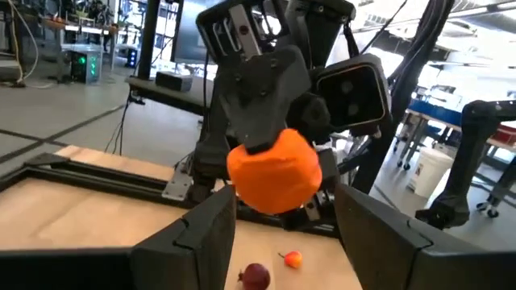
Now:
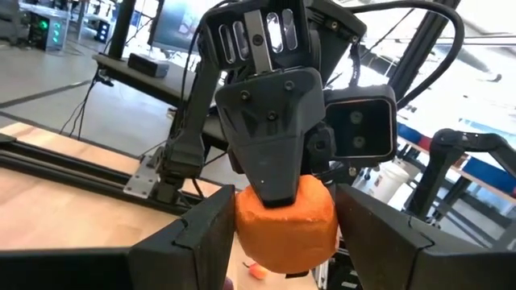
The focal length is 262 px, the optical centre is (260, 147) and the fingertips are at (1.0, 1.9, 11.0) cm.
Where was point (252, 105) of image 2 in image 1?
[245, 85]
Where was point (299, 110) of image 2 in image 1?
[281, 81]
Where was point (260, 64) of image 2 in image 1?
[248, 50]
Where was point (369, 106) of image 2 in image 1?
[357, 75]
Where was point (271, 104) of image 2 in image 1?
[260, 82]
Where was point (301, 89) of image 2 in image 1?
[284, 65]
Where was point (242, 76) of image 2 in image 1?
[237, 66]
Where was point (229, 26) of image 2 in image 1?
[221, 23]
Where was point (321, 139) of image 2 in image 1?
[313, 109]
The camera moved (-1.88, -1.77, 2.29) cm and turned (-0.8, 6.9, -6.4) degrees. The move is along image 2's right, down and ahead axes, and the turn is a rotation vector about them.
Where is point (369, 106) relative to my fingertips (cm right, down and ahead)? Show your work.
Same point in image 1: (357, 75)
Lens distortion: small
Corrected for the turn = (357, 75) rotated by (0.8, -6.9, 6.4) degrees = (330, 83)
Shift in x = 330 - 369 = -39 px
Pixels from centre = 330 - 260 = 70 px
Depth = (focal length * move right - pixels from centre * move ahead) / shift = (262 * (-1.88) - 70 * 2.29) / (-39) = (-492.56 - 160.3) / (-39) = -652.86 / (-39) = 16.7 cm
Right of the camera = (x - centre x) * depth / focal length = (369 - 260) * 16.7 / 262 = 6.9 cm
Down from the camera = (y - centre y) * depth / focal length = (106 - 147) * 16.7 / 262 = -2.6 cm
Offset = (right, down, depth) - fingertips = (6.9, -2.6, 16.7) - (1.0, 1.9, 11.0) = (5.9, -4.5, 5.7) cm
Between the fingers? no
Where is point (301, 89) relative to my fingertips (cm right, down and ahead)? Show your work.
Same point in image 1: (284, 65)
Lens distortion: small
Corrected for the turn = (284, 65) rotated by (0.8, -6.9, 6.4) degrees = (262, 63)
Shift in x = 262 - 301 = -39 px
Pixels from centre = 262 - 260 = 2 px
Depth = (focal length * move right - pixels from centre * move ahead) / shift = (262 * (-1.88) - 2 * 2.29) / (-39) = (-492.56 - 4.58) / (-39) = -497.14 / (-39) = 12.7 cm
Right of the camera = (x - centre x) * depth / focal length = (301 - 260) * 12.7 / 262 = 2.0 cm
Down from the camera = (y - centre y) * depth / focal length = (89 - 147) * 12.7 / 262 = -2.8 cm
Offset = (right, down, depth) - fingertips = (2.0, -2.8, 12.7) - (1.0, 1.9, 11.0) = (1.0, -4.7, 1.7) cm
Between the fingers? no
